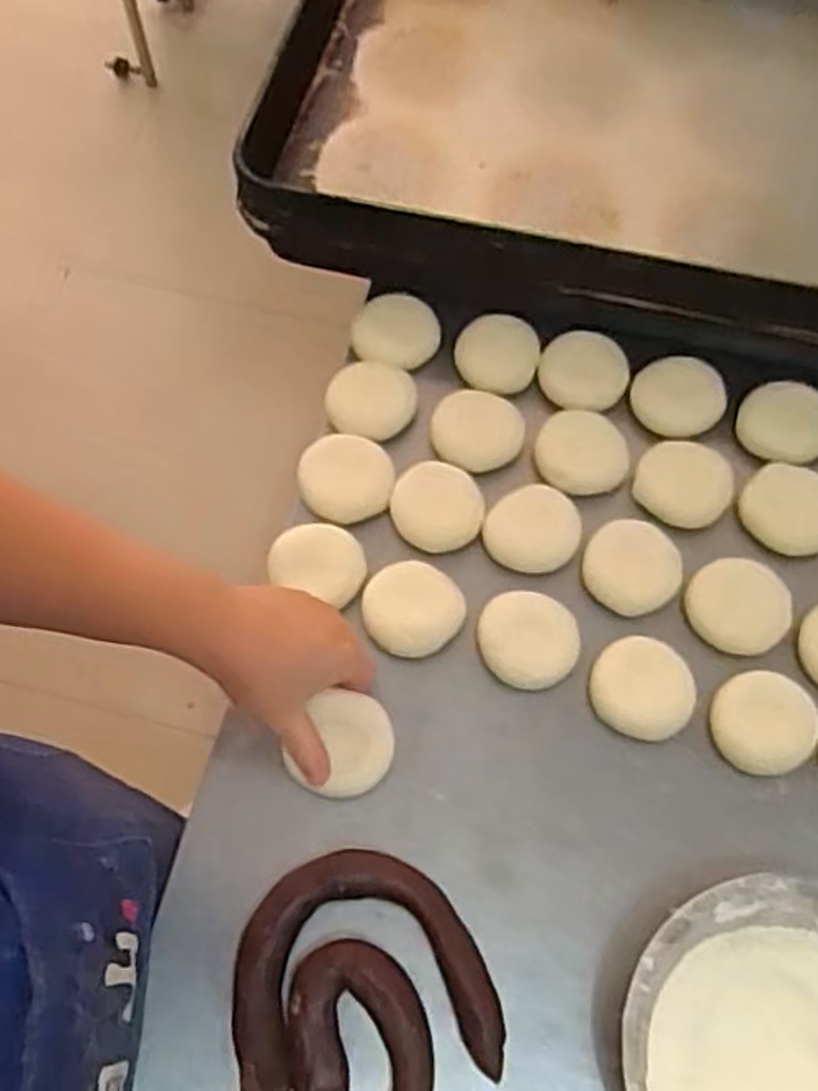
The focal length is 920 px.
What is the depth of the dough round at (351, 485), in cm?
65.5
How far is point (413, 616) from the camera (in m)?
0.608
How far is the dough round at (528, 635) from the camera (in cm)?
60.5
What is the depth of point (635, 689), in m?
0.576
